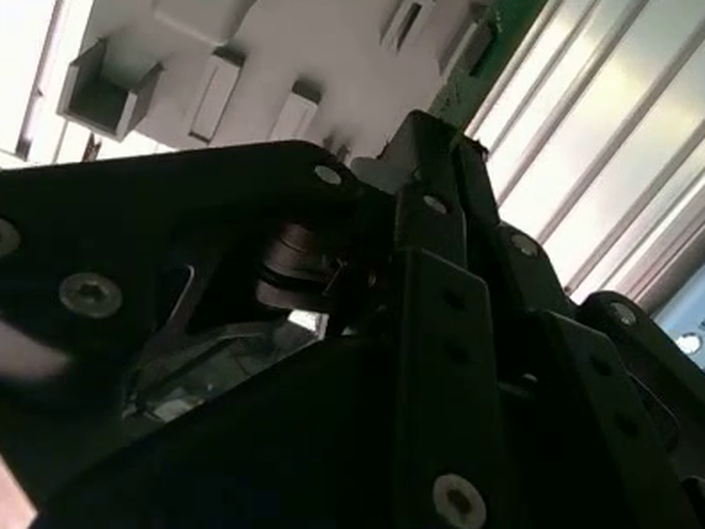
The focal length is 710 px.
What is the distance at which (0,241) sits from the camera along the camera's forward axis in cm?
7.5

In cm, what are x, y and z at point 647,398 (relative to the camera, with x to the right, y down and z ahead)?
(4.6, 2.1, 10.8)

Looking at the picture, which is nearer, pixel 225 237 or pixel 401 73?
pixel 225 237

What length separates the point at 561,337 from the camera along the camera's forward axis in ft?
0.31

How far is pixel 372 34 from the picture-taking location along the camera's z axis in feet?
1.23

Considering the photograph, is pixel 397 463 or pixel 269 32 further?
pixel 269 32

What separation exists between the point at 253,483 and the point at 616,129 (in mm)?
388

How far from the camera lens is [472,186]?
139 millimetres

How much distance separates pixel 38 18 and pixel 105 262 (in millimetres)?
379

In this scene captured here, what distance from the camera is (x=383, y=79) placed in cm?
38.9

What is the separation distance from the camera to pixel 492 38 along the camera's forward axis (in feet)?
0.53

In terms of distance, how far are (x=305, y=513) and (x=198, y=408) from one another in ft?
0.05

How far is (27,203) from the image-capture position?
0.08m

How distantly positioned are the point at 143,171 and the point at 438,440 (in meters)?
0.05

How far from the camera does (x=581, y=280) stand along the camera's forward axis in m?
0.47

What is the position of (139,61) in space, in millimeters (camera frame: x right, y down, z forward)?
(-121, -116, 399)

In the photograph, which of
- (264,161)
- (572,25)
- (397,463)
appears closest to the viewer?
(397,463)

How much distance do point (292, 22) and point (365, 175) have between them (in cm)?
27.2

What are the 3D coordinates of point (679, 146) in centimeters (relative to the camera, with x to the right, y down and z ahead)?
(19.5, -7.0, 40.6)

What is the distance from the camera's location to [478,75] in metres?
0.16

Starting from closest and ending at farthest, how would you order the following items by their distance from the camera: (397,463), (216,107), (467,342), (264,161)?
(397,463), (467,342), (264,161), (216,107)

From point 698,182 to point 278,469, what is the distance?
16.47 inches
